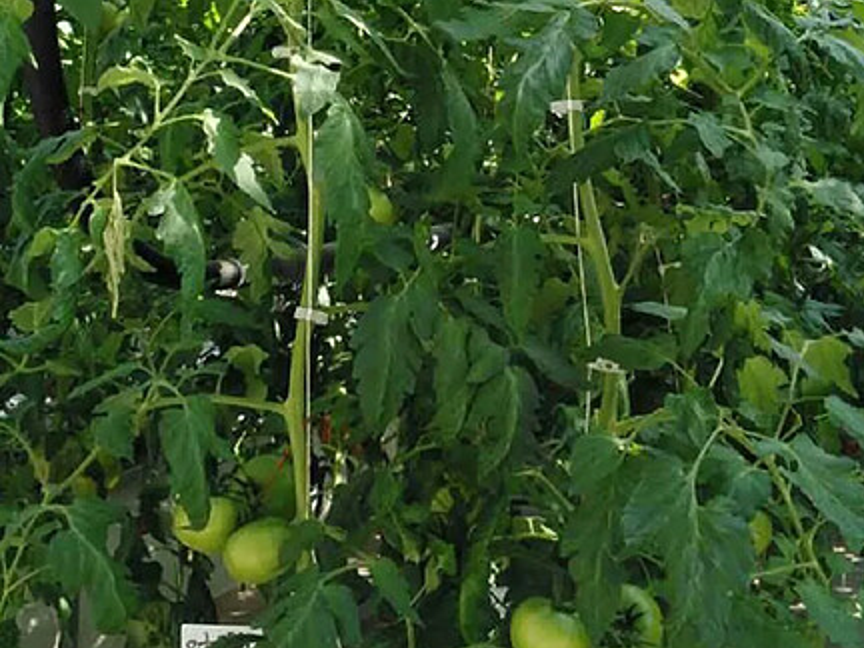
What's the tomato cluster at (255, 535)'s width? [m] A rough figure will do. Answer: It's about 0.1 m across.
Checking: how far is the plant stem at (577, 121) from the green tomato at (549, 637)? [m] A rough figure will do. Answer: Estimated: 0.5 m.
What is the depth value of the tomato leaf at (689, 543)? [m] A rough figure will do. Answer: The camera is 2.0 m from the tomato leaf at (689, 543).
Looking at this photo, what's the depth of the tomato cluster at (255, 535)? [m] A rough figure will do. Answer: The depth is 2.3 m.
